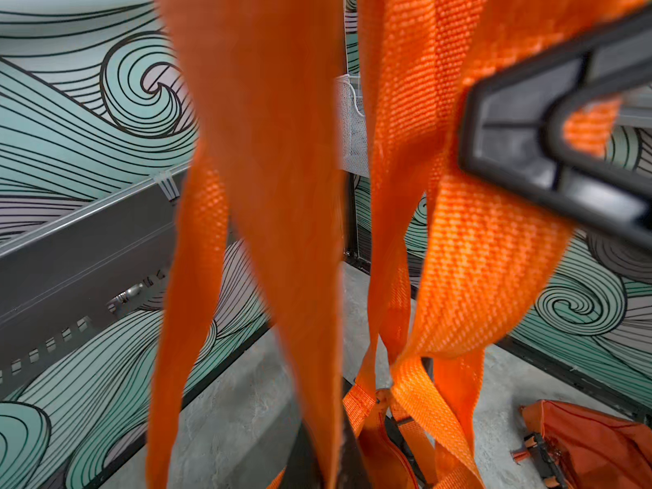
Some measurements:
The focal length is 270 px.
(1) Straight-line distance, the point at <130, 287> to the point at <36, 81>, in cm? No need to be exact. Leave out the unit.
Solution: 24
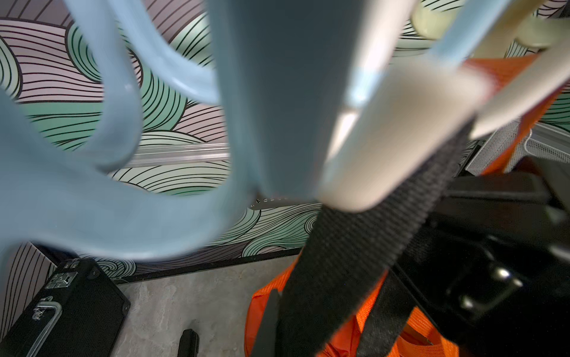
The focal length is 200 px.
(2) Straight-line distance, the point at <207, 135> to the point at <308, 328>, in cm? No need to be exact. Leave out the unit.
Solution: 44
